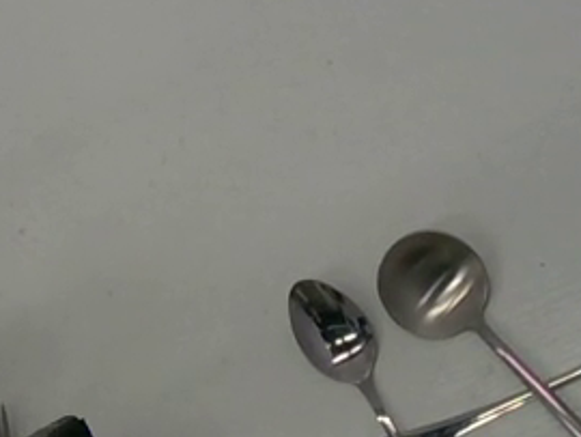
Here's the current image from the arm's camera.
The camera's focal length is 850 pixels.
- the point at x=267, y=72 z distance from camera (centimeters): 46.5
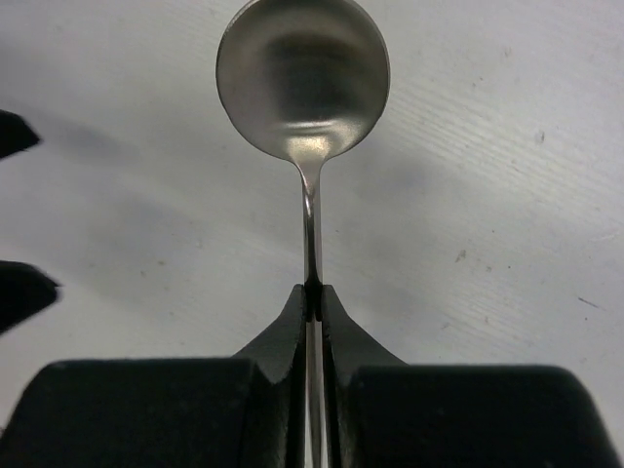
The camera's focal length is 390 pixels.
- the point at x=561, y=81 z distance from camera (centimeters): 16.8
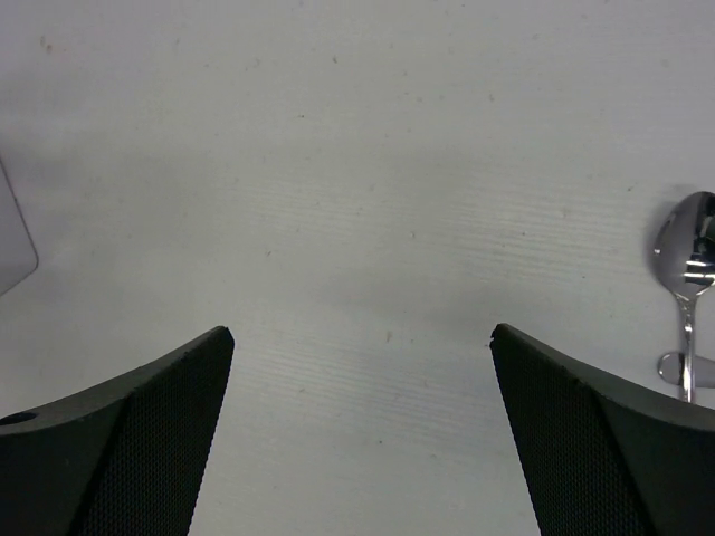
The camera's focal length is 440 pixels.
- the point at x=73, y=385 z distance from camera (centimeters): 36.1
